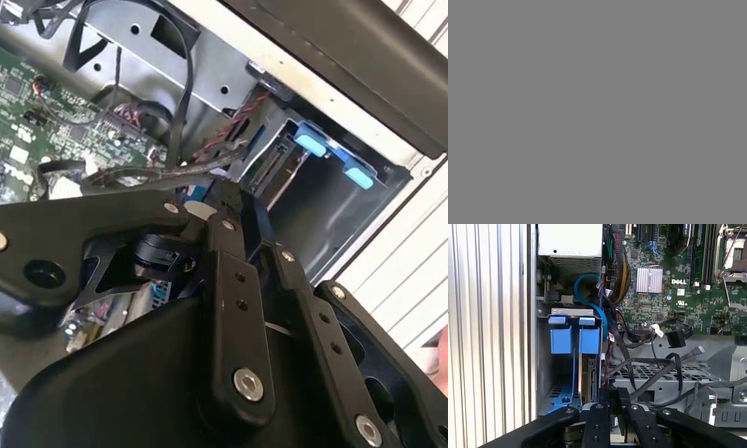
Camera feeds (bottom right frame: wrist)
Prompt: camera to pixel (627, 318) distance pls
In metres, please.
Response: Relative to the camera, pixel (627, 318) sits at a depth of 0.33 m.

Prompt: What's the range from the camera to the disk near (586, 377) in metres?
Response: Along the camera's viewing axis, the disk near (586, 377) is 0.21 m out.

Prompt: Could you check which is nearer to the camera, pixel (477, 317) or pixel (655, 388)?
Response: Comparing pixel (477, 317) and pixel (655, 388), the smaller distance from the camera belongs to pixel (655, 388).

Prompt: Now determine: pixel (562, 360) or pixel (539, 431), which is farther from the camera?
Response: For pixel (562, 360) versus pixel (539, 431), the deeper object is pixel (562, 360).

